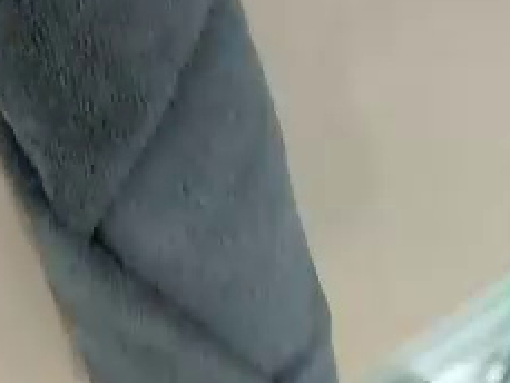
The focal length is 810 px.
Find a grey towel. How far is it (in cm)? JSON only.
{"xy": [128, 121], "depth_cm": 19.8}
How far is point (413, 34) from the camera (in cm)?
29.9
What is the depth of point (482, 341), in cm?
60.2
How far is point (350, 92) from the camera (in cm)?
29.4
